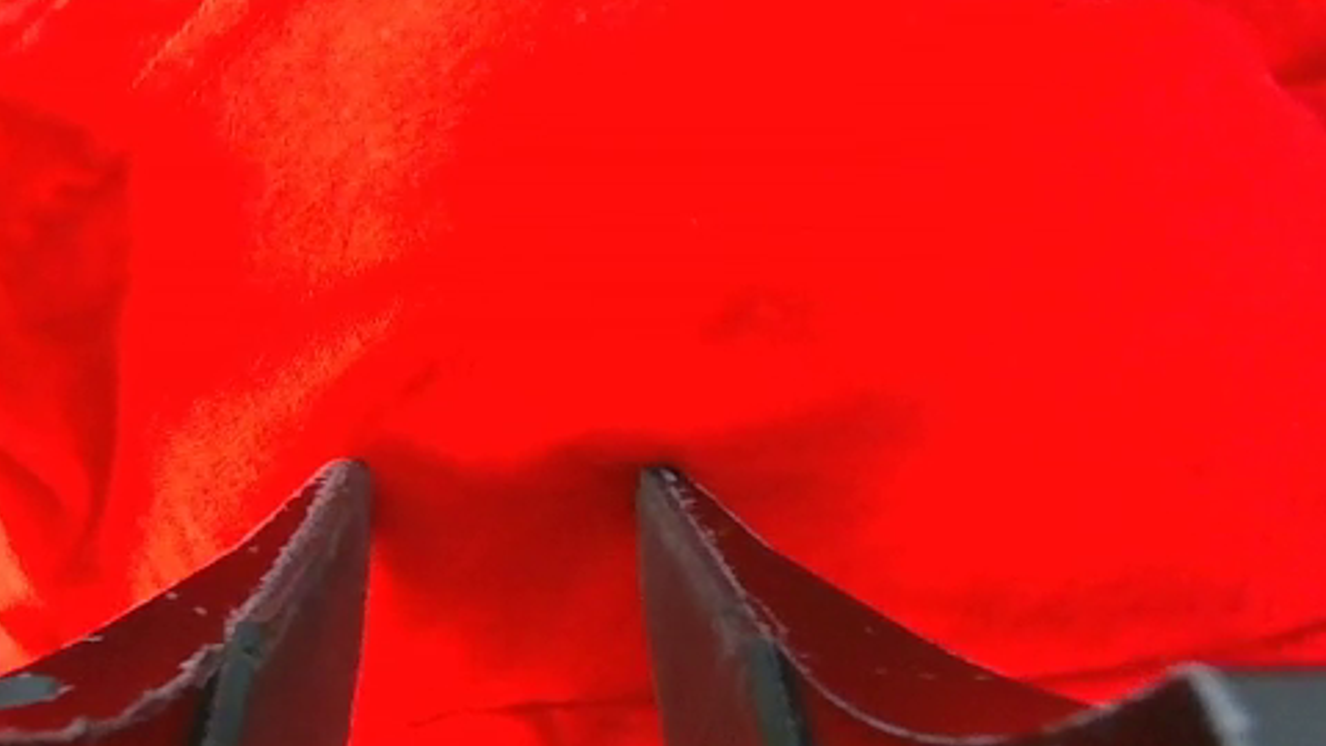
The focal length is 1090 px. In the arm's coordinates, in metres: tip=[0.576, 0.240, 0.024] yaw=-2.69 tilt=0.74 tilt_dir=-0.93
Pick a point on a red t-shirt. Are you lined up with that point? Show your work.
Red t-shirt: at (824, 92)
Spot straight below the gripper: (501, 487)
Error right in the image ≈ 0.041 m
Error up in the image ≈ 0.051 m
Image right, in the arm's axes = (cos(yaw), sin(yaw)) = (cos(-2.69), sin(-2.69)) = (-0.900, -0.436)
Image up, in the arm's axes = (-sin(yaw), cos(yaw)) = (0.436, -0.900)
Move = error right × image right + error up × image up = 0.041 × (-0.900, -0.436) + 0.051 × (0.436, -0.900) = (-0.015, -0.064) m
Target = tip + move = (0.576, 0.240) + (-0.015, -0.064) = (0.561, 0.176) m
Length of the move = √((-0.015)² + (-0.064)²) = 0.066 m
Lined up (within 0.02 m)? 0.066 ≥ 0.02, so no
